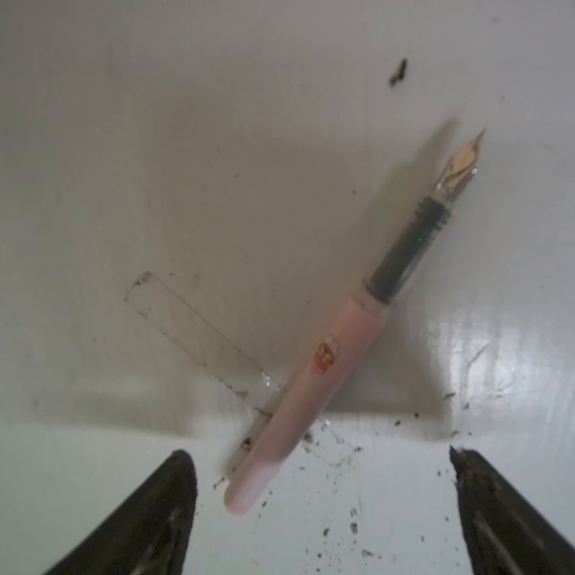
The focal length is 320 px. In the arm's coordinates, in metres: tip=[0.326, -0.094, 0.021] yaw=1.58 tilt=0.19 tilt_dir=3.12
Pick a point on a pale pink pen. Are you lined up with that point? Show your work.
Pale pink pen: pixel (358, 324)
Spot straight below the gripper: (324, 439)
Offset right in the picture ≈ 0.009 m
Offset up in the picture ≈ 0.041 m
Picture right, in the arm's axes = (cos(yaw), sin(yaw)) = (cos(1.58), sin(1.58)) = (-0.009, 1.000)
Picture up, in the arm's axes = (-sin(yaw), cos(yaw)) = (-1.000, -0.009)
Move = offset right × picture right + offset up × picture up = 0.009 × (-0.009, 1.000) + 0.041 × (-1.000, -0.009) = (-0.041, 0.009) m
New position = tip + move = (0.326, -0.094) + (-0.041, 0.009) = (0.285, -0.085) m
Length of the move = √((-0.041)² + 0.009²) = 0.042 m
Lined up (within 0.02 m)? 0.042 ≥ 0.02, so no
